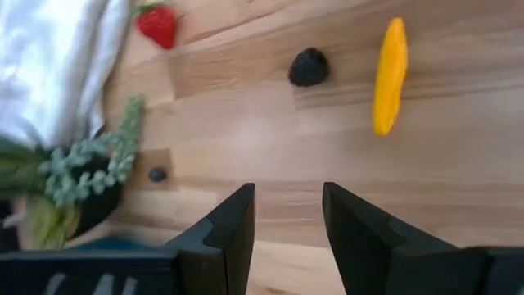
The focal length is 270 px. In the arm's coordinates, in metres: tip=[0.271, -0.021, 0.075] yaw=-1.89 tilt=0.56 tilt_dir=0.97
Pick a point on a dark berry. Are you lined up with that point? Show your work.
Dark berry: at (309, 67)
Going straight down, the gripper lands at: (348, 152)
Offset right in the picture ≈ -0.024 m
Offset up in the picture ≈ 0.055 m
Picture right, in the arm's axes = (cos(yaw), sin(yaw)) = (cos(-1.89), sin(-1.89)) = (-0.314, -0.949)
Picture up, in the arm's axes = (-sin(yaw), cos(yaw)) = (0.949, -0.314)
Move = offset right × picture right + offset up × picture up = -0.024 × (-0.314, -0.949) + 0.055 × (0.949, -0.314) = (0.060, 0.006) m
Goal = tip + move = (0.271, -0.021) + (0.060, 0.006) = (0.331, -0.015) m
Length of the move = √(0.060² + 0.006²) = 0.060 m
Lined up (within 0.02 m)? 0.060 ≥ 0.02, so no
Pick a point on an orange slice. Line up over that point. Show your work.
Orange slice: at (389, 75)
Going straight down, the gripper lands at: (348, 152)
Offset right in the picture ≈ 0.022 m
Offset up in the picture ≈ 0.051 m
Picture right, in the arm's axes = (cos(yaw), sin(yaw)) = (cos(-1.89), sin(-1.89)) = (-0.314, -0.949)
Picture up, in the arm's axes = (-sin(yaw), cos(yaw)) = (0.949, -0.314)
Move = offset right × picture right + offset up × picture up = 0.022 × (-0.314, -0.949) + 0.051 × (0.949, -0.314) = (0.041, -0.037) m
Goal = tip + move = (0.271, -0.021) + (0.041, -0.037) = (0.312, -0.058) m
Length of the move = √(0.041² + (-0.037)²) = 0.055 m
Lined up before moving (within 0.02 m)? 0.055 ≥ 0.02, so no
